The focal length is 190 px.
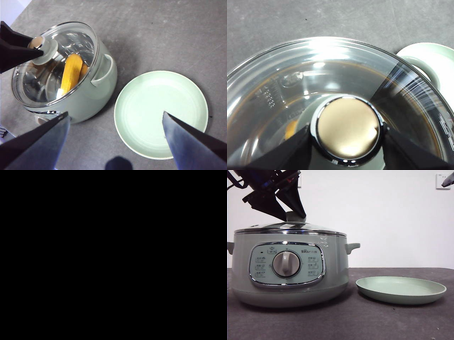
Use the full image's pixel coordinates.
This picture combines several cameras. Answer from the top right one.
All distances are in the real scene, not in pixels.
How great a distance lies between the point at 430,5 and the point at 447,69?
0.203 metres

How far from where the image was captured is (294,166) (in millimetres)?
90

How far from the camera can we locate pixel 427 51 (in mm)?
406

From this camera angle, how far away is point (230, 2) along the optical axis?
42.4cm

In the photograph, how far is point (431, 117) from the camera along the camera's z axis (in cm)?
19.9

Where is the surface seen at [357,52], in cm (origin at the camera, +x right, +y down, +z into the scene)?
(1.9, -3.6, 22.1)

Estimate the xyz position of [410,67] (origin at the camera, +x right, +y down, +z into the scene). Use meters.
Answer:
(0.077, -0.019, 0.214)

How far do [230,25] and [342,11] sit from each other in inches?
9.21

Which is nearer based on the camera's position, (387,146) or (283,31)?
(387,146)

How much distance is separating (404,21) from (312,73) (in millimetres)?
334

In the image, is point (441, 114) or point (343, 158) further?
point (441, 114)

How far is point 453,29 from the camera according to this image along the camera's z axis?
0.471 metres

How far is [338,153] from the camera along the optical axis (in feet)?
0.329

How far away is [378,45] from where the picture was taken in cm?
41.6

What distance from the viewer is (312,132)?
0.373 ft

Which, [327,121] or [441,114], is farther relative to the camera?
[441,114]

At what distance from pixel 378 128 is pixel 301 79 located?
133 mm
